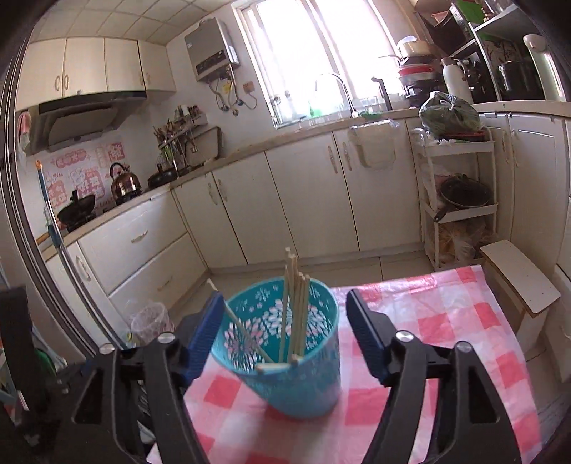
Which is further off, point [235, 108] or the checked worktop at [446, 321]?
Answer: point [235, 108]
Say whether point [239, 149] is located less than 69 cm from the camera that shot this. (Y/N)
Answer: N.
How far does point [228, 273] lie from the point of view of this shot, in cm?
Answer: 158.7
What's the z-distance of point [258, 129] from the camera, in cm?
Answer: 156.0
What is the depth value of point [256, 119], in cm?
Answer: 152.6
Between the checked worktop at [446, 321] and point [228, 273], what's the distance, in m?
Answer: 1.494
